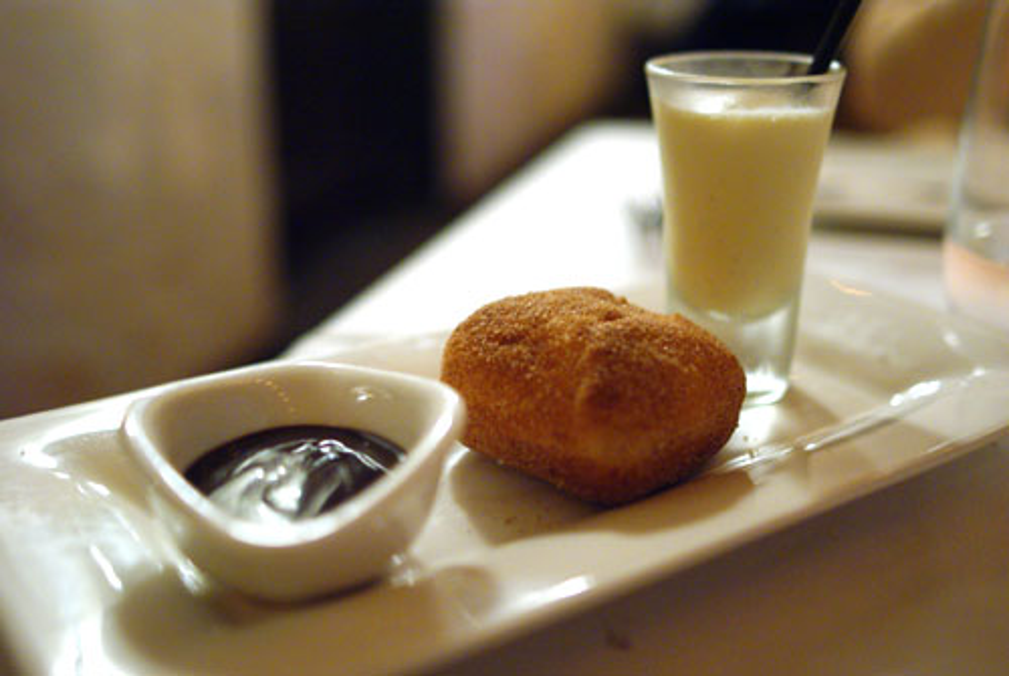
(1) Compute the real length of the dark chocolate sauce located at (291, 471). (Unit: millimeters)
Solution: 45 millimeters, roughly.
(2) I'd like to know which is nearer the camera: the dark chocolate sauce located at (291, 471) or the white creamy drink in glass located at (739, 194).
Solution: The dark chocolate sauce, it seems.
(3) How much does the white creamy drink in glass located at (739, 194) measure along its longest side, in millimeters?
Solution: Estimated 95 millimeters.
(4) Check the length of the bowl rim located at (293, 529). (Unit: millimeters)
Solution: Roughly 64 millimeters.
